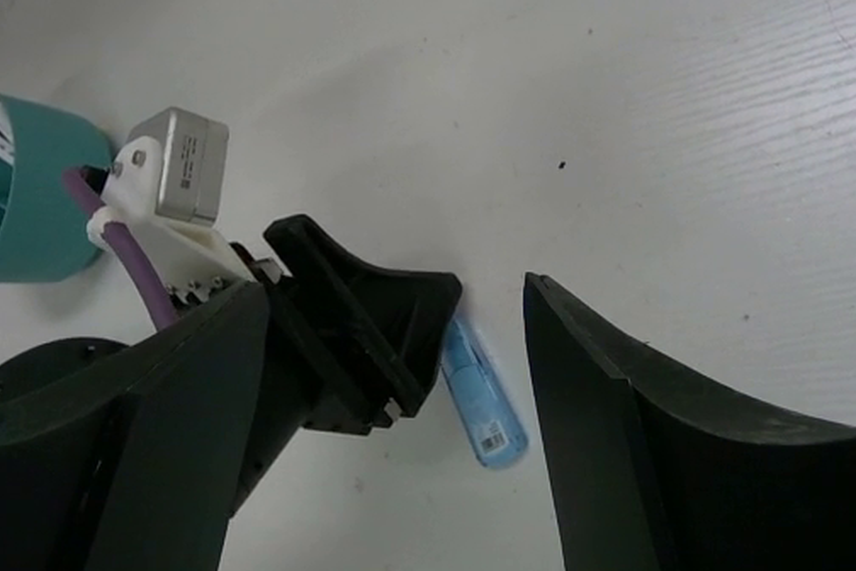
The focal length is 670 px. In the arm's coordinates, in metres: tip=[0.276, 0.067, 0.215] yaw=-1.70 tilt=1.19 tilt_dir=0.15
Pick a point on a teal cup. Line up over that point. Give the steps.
Teal cup: pixel (4, 225)
Spot straight below the gripper: (654, 325)
Offset right in the image ≈ -0.409 m
Offset up in the image ≈ 0.080 m
Image right, in the arm's axes = (cos(yaw), sin(yaw)) = (cos(-1.70), sin(-1.70)) = (-0.129, -0.992)
Image up, in the arm's axes = (-sin(yaw), cos(yaw)) = (0.992, -0.129)
Move = offset right × image right + offset up × image up = -0.409 × (-0.129, -0.992) + 0.080 × (0.992, -0.129) = (0.132, 0.395) m
Target = tip + move = (0.276, 0.067) + (0.132, 0.395) = (0.408, 0.462) m
Distance to move = √(0.132² + 0.395²) = 0.416 m
Lined up before the move (within 0.02 m)? 0.416 ≥ 0.02, so no
